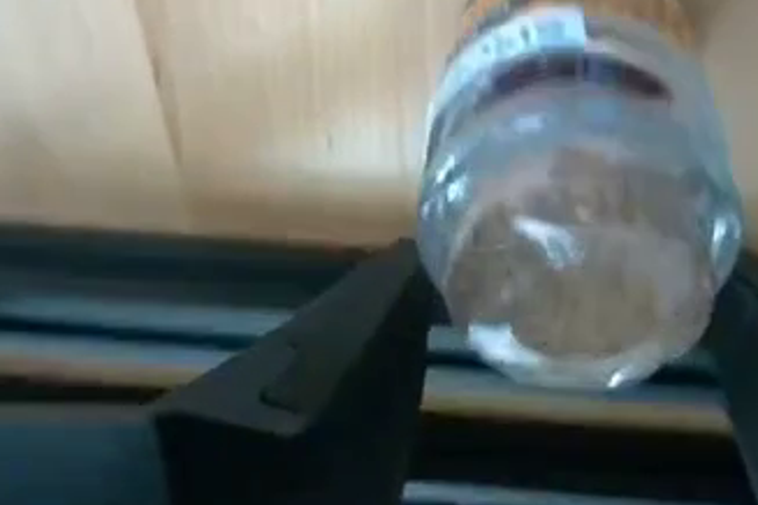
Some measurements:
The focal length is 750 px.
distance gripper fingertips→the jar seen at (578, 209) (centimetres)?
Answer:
approx 3.8 centimetres
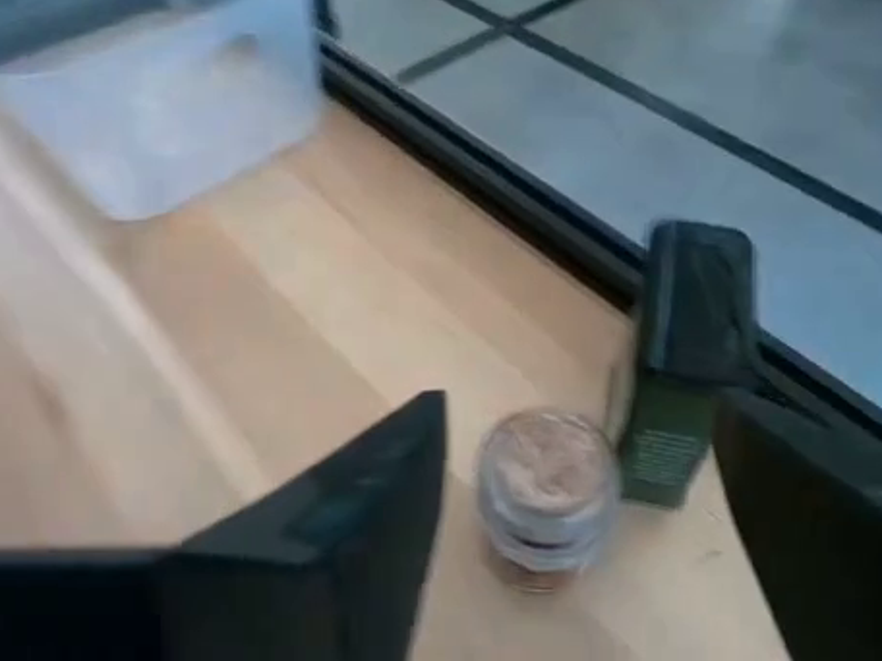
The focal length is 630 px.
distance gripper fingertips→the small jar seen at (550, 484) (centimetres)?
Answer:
approx 6.1 centimetres
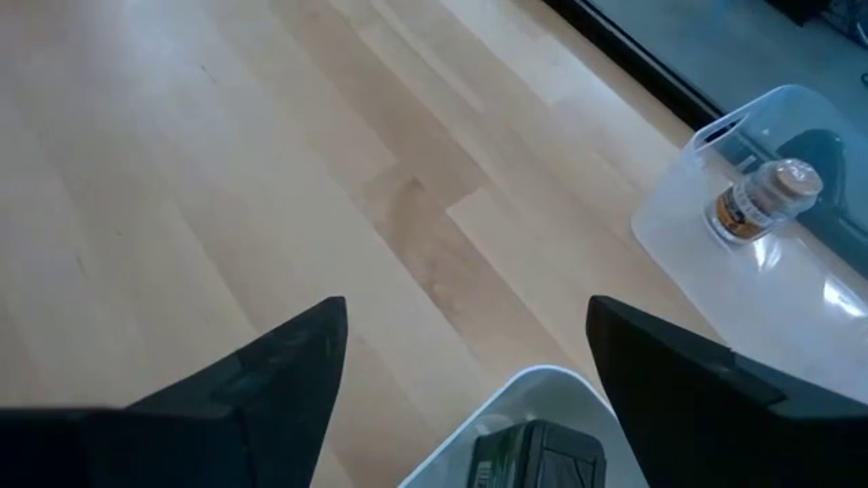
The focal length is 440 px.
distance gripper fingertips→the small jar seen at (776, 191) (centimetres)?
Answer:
approx 28.4 centimetres
